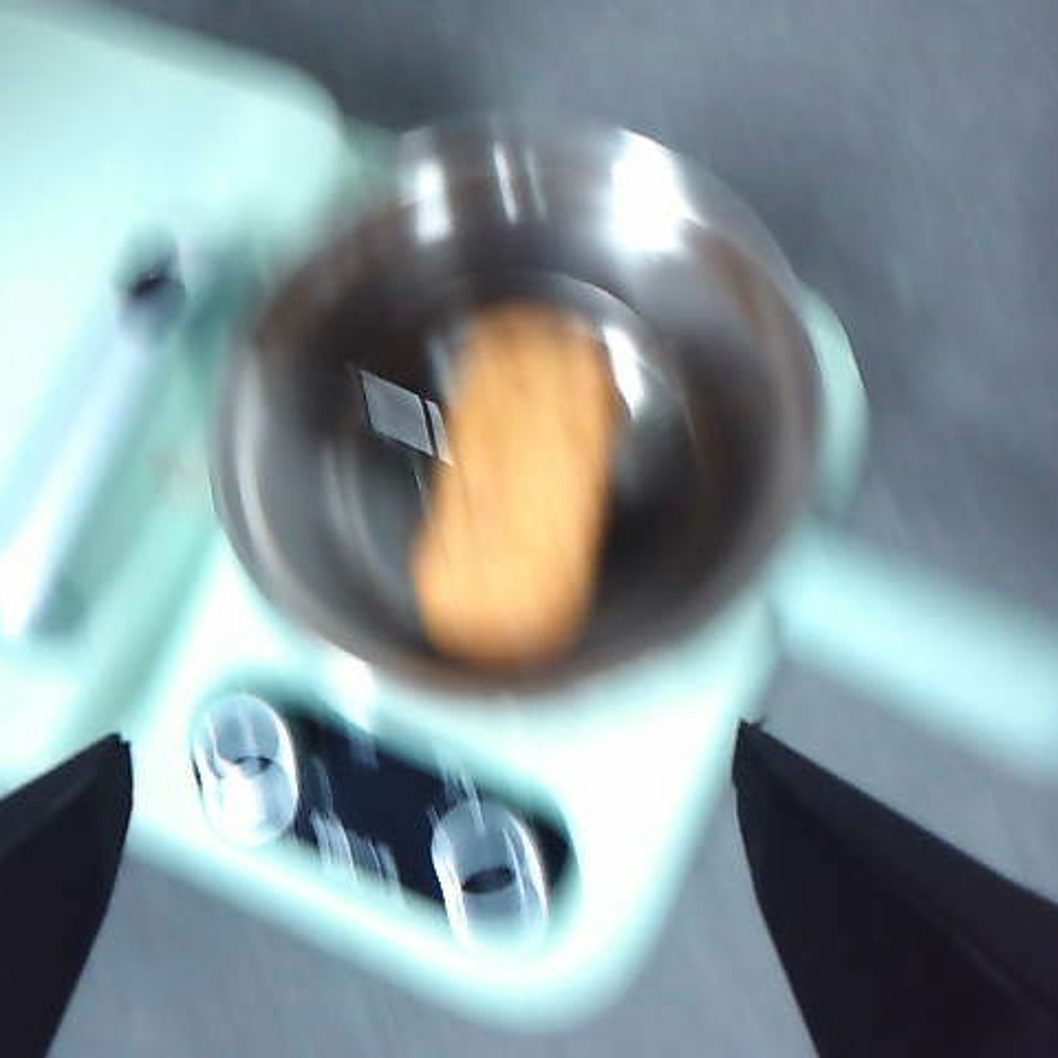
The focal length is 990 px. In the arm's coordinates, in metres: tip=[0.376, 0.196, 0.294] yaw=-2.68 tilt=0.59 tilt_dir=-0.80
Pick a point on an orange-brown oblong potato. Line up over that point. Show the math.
Orange-brown oblong potato: pixel (519, 488)
Going straight down, the gripper lands at: (553, 733)
Gap right in the picture ≈ -0.003 m
Gap up in the picture ≈ 0.063 m
Picture right, in the arm's axes = (cos(yaw), sin(yaw)) = (cos(-2.68), sin(-2.68)) = (-0.895, -0.445)
Picture up, in the arm's axes = (-sin(yaw), cos(yaw)) = (0.445, -0.895)
Move = gap right × picture right + gap up × picture up = -0.003 × (-0.895, -0.445) + 0.063 × (0.445, -0.895) = (0.031, -0.055) m
Target = tip + move = (0.376, 0.196) + (0.031, -0.055) = (0.407, 0.141) m
Length of the move = √(0.031² + (-0.055)²) = 0.063 m
Lined up to begin with (within 0.02 m)? 0.063 ≥ 0.02, so no
